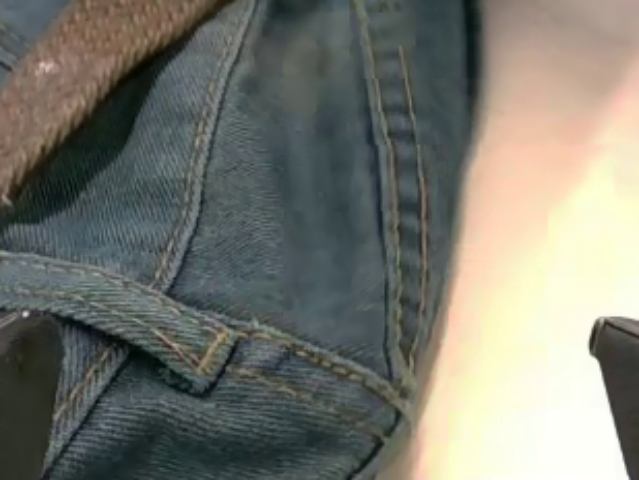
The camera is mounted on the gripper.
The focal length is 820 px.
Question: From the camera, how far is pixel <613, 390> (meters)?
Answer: approximately 0.100 m

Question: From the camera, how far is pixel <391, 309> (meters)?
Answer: approximately 0.164 m

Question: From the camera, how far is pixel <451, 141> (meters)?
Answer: approximately 0.201 m

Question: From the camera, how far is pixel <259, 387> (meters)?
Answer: approximately 0.145 m

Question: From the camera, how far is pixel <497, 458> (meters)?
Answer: approximately 0.160 m

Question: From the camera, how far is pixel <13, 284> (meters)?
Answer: approximately 0.147 m

